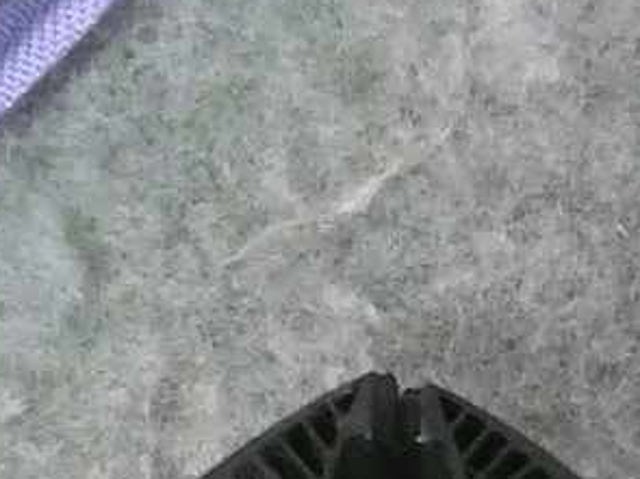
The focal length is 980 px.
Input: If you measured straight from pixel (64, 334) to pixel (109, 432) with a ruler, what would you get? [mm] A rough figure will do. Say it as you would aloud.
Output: Fifteen millimetres.
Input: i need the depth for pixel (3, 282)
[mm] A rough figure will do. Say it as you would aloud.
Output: One hundred forty-six millimetres.
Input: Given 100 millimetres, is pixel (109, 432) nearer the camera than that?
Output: No.
